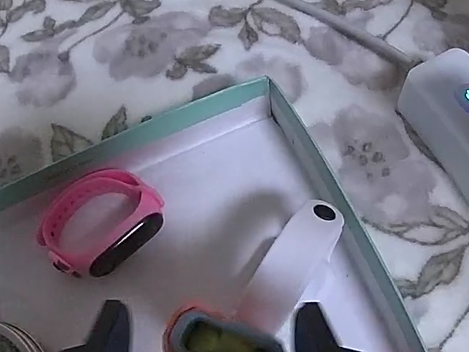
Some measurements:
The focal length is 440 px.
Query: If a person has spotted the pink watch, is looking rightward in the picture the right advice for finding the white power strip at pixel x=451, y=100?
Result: yes
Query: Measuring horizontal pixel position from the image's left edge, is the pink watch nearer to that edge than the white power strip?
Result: yes
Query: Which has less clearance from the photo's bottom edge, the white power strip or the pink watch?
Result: the pink watch
